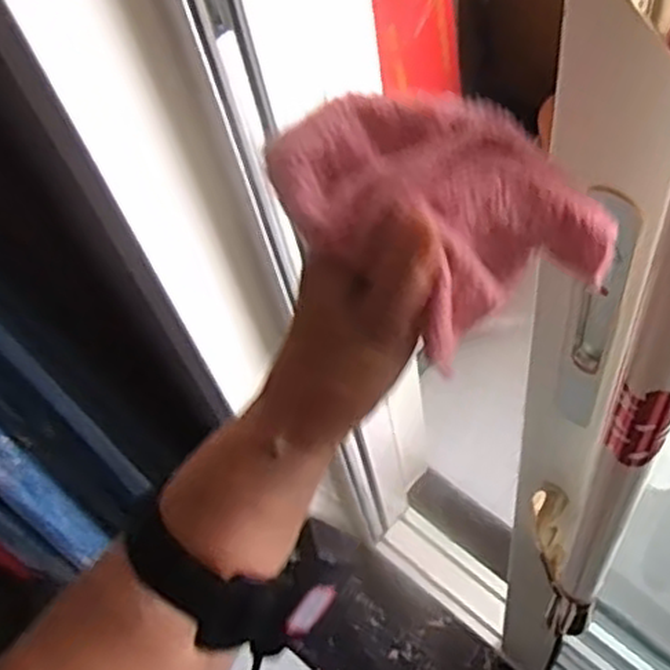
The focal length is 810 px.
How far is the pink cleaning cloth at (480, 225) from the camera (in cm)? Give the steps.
Edge pixels: (266, 153), (612, 257)
Actual size ≈ 14.8 cm
Apparent size = √((612 − 266)² + (257 − 153)²) = 361 px
Distance = focal length × actual size ÷ apparent size = 810 × 14.8 ÷ 361 = 33.2 cm
